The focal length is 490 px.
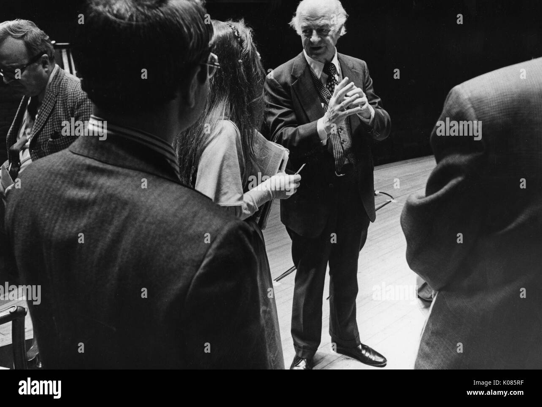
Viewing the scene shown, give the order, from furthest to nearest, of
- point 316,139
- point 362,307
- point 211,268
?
point 362,307, point 316,139, point 211,268

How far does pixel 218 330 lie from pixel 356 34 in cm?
291

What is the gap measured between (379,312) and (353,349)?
0.53m

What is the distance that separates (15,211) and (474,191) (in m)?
1.00

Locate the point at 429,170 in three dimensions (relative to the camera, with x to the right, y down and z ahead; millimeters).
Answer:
(996, -208, 3064)

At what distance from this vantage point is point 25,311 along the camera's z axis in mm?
1734

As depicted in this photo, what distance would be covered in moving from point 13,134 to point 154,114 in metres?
1.73

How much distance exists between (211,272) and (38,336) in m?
0.47

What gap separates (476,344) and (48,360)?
3.50ft

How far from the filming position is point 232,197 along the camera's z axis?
5.25 feet

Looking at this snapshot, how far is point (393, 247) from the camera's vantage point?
4000 millimetres

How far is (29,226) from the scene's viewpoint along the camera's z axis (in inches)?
35.2

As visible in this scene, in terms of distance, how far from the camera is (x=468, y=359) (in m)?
1.34

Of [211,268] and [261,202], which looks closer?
[211,268]

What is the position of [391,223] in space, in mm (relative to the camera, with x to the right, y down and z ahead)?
(1119, 182, 4512)

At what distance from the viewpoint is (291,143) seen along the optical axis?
2.29 meters

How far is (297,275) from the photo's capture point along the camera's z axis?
259 centimetres

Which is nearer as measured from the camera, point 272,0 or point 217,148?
point 217,148

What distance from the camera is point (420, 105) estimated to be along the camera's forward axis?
344 centimetres

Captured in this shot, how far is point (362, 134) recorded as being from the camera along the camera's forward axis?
2.40 metres

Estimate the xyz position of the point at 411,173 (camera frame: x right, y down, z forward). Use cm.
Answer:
(113, -24, 390)

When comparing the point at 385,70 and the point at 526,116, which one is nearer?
the point at 526,116

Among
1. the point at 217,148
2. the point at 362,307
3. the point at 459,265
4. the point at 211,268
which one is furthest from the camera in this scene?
the point at 362,307
